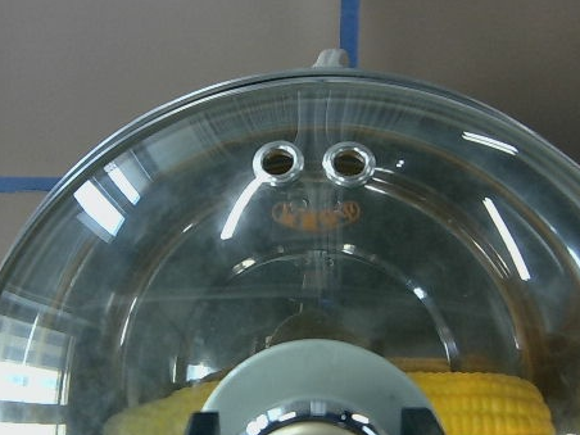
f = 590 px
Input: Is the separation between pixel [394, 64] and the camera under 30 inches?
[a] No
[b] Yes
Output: b
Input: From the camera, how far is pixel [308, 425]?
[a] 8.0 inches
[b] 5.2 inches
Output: b
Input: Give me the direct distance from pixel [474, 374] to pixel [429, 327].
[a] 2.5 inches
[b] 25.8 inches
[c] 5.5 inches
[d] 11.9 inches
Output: a
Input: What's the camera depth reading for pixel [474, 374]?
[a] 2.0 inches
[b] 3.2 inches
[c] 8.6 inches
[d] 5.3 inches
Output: c
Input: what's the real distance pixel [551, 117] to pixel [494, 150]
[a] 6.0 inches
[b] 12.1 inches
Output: a
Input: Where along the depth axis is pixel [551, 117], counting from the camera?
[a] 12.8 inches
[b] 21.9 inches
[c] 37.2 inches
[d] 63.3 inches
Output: a
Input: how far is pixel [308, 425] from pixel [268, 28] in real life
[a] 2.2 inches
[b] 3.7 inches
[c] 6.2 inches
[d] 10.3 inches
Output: d
